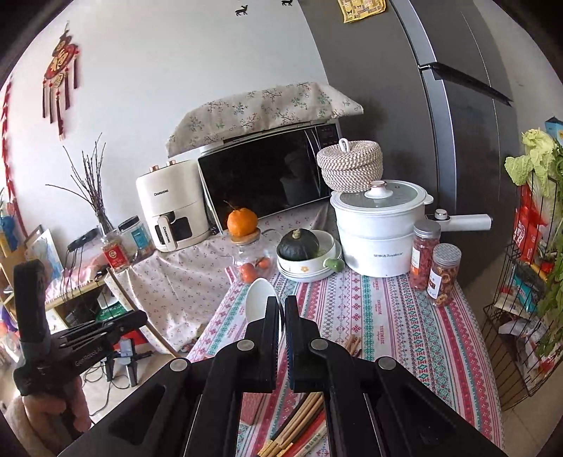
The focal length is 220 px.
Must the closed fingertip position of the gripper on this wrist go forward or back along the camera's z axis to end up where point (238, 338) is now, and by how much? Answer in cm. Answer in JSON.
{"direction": "forward", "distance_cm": 28.7}

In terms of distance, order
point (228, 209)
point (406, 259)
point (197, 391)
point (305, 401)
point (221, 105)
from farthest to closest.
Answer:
point (228, 209) → point (221, 105) → point (406, 259) → point (305, 401) → point (197, 391)

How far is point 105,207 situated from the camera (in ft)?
2.48

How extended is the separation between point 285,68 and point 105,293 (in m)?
1.30

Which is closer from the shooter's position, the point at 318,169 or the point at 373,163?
the point at 373,163

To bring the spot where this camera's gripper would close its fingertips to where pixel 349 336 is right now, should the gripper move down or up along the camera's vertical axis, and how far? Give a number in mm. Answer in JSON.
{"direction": "down", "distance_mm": 128}

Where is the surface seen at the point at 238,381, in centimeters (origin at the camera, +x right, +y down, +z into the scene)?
(-1.5, 4.5, 6.1)

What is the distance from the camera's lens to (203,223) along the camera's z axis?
2.350 feet

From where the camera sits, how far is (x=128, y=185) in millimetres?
760

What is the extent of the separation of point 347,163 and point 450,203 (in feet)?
1.11

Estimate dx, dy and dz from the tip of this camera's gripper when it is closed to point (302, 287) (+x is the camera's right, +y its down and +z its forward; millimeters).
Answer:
(47, 60, 393)

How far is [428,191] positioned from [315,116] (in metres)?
0.41

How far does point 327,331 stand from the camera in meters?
0.39

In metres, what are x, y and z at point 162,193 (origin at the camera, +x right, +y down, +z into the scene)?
(-0.386, -0.172, 0.602)

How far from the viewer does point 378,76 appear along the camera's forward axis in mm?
492

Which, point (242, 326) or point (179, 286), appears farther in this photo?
point (179, 286)

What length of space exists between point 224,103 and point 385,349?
68.7cm

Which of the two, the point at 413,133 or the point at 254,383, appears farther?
the point at 413,133

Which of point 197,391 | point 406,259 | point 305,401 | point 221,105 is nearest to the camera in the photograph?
point 197,391

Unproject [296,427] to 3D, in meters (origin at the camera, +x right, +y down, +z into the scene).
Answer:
(0.019, 0.258, 0.230)

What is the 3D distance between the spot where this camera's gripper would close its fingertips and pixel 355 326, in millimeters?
307

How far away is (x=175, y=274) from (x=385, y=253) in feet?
2.20

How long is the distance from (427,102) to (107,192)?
4.119ft

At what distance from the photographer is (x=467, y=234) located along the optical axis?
1.733ft

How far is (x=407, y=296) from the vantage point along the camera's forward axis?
0.40m

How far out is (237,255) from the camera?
56.7cm

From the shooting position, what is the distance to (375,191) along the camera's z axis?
0.45 metres
